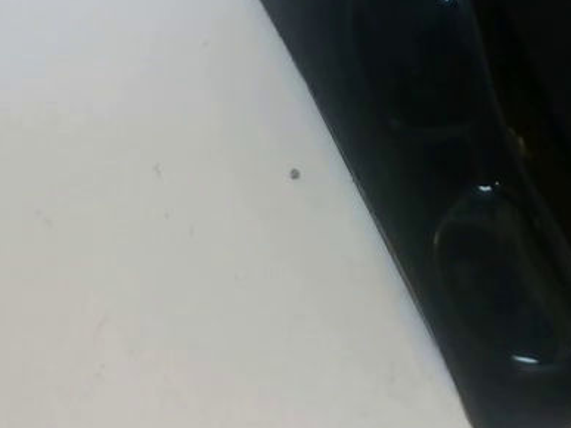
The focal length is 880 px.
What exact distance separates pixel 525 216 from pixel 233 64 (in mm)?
107

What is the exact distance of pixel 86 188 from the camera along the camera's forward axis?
0.303 meters

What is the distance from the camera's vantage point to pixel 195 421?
0.973 ft

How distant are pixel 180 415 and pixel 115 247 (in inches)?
2.37

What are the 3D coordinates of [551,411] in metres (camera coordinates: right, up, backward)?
(0.078, -0.058, -0.256)

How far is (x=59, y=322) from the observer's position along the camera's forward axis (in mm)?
304

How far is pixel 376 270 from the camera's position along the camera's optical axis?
28.6 cm

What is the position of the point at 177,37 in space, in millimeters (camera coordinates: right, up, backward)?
(-35, 58, -297)

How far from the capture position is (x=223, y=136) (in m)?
0.295

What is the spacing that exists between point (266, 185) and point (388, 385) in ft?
0.252

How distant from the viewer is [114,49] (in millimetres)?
301

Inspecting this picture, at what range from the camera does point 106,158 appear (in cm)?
30.1

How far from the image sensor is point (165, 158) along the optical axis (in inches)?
11.73

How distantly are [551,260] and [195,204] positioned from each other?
0.116m

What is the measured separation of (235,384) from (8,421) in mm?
79

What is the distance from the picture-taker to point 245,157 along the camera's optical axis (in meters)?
0.293

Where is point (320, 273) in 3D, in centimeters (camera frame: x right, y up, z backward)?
(1.2, -2.0, -28.9)

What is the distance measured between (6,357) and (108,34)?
114 millimetres
